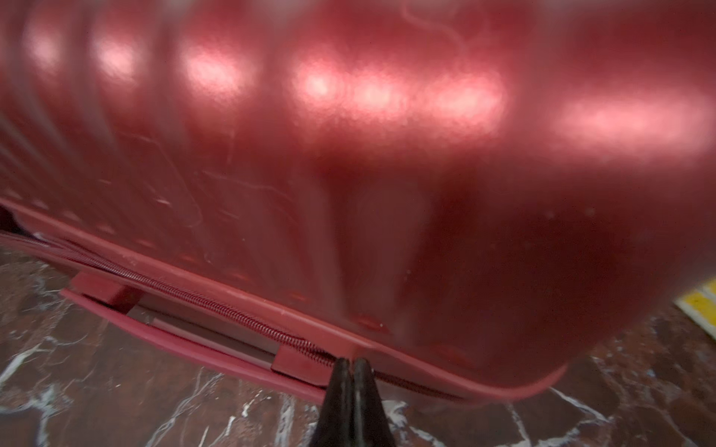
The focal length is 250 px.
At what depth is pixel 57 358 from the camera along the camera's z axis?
0.25m

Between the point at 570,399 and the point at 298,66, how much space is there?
12.17 inches

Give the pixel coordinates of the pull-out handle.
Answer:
[174, 332]

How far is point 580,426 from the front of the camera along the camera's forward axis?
0.20 meters

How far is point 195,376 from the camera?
0.775 feet

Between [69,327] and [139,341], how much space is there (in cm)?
8.7

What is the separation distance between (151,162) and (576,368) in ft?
1.10

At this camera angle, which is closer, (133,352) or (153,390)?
(153,390)

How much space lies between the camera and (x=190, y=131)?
0.06 meters

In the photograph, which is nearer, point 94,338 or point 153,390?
point 153,390

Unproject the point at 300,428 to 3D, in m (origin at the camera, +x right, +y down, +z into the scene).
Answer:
(-0.042, 0.158, 0.209)

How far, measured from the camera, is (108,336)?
0.26 metres

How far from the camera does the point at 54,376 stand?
0.793 feet

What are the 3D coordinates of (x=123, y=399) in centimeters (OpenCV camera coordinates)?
(-20.5, 14.8, 22.7)

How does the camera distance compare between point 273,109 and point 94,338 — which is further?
point 94,338

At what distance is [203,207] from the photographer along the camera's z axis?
0.07 m

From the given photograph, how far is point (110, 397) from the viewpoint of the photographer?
0.751 ft

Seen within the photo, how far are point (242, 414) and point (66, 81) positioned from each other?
9.56 inches
